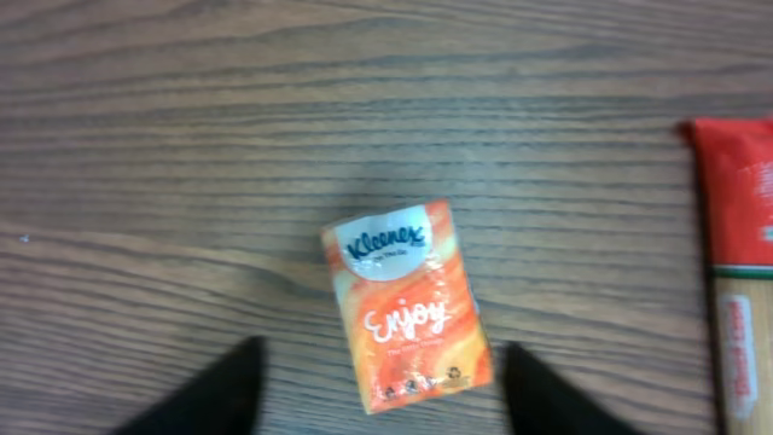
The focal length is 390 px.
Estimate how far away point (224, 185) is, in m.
0.180
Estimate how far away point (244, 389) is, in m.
0.079
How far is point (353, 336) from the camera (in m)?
0.148
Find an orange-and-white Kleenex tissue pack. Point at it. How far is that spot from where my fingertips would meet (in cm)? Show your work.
Where the fingertips would meet: at (382, 359), depth ≈ 9.5 cm
Orange-and-white Kleenex tissue pack: at (408, 309), depth ≈ 14.4 cm
Ahead = object depth − fingertip depth = 14.4 − 9.5 = 4.9 cm
Right of the fingertips ≈ 1.0 cm
Down from the fingertips ≈ 0.0 cm
Straight-line distance = √(ahead² + right² + down²) = √(4.9² + 1.0² + 0.0²) = 5.0 cm
